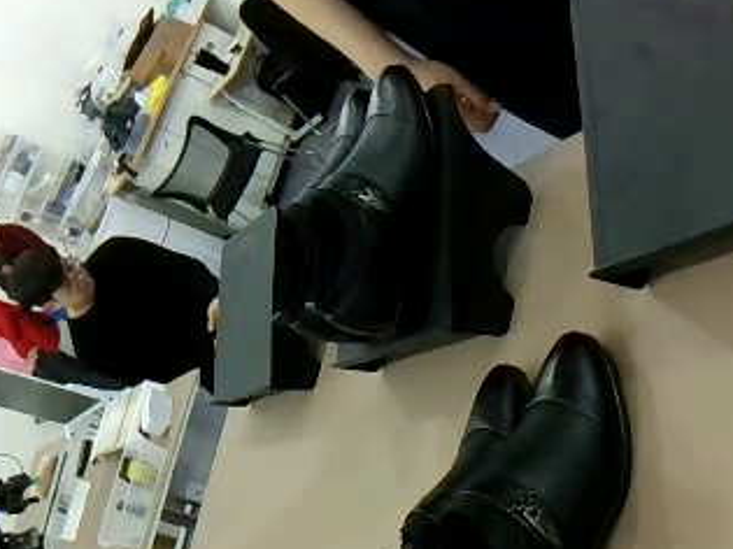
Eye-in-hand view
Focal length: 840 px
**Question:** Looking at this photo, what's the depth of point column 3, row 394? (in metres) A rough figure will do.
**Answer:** ~2.80m

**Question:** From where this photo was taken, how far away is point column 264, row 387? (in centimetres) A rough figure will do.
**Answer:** ~106cm

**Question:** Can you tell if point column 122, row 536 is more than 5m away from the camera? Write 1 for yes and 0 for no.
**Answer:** 0

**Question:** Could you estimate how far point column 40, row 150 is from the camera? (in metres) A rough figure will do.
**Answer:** ~6.15m

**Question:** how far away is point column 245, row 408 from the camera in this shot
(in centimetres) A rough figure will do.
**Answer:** ~126cm

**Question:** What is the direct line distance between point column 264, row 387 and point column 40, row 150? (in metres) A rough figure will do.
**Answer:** ~5.74m

